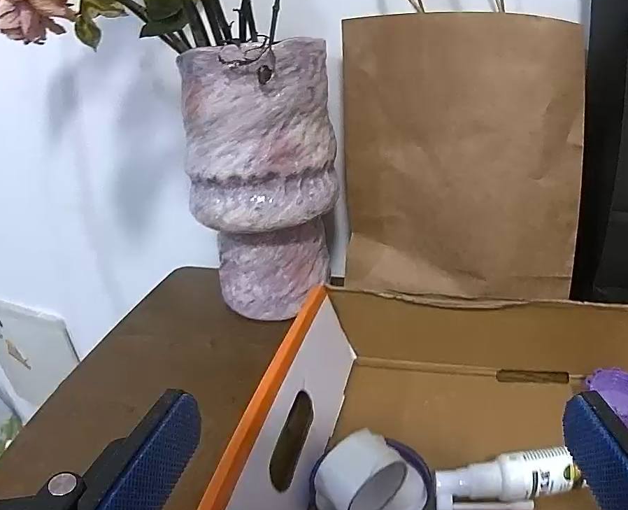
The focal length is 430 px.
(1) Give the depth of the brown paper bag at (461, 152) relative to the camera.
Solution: About 315 millimetres
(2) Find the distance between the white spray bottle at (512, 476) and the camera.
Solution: About 185 millimetres
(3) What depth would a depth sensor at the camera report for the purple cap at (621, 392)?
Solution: About 225 millimetres
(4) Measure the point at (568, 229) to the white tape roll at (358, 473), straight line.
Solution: About 252 millimetres
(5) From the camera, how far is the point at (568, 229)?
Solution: About 302 millimetres
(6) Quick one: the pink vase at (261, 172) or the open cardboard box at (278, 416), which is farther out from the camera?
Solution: The pink vase
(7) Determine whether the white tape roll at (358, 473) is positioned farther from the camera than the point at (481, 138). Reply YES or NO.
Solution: NO
